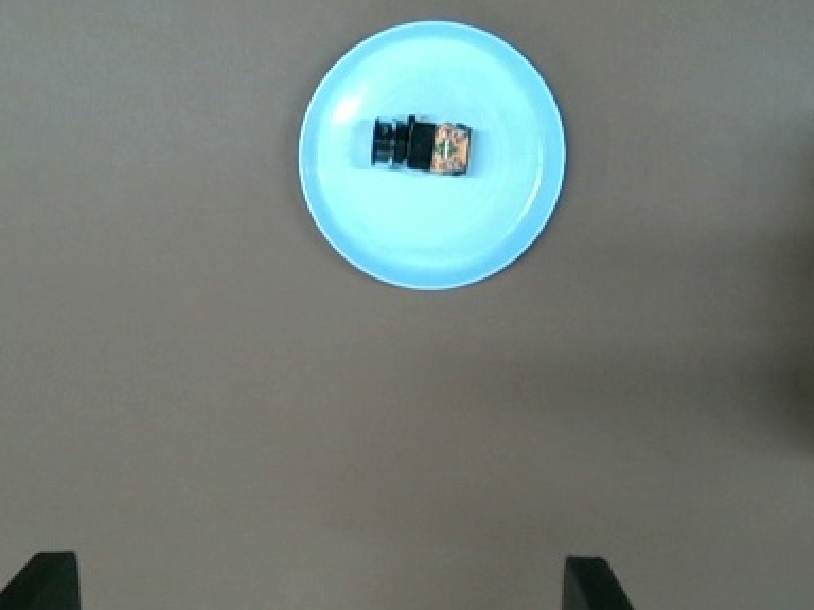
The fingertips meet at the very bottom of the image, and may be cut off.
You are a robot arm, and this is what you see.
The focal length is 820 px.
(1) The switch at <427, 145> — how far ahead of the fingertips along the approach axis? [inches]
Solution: 16.3
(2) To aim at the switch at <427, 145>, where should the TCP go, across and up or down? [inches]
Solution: 1.8 right, 5.0 up
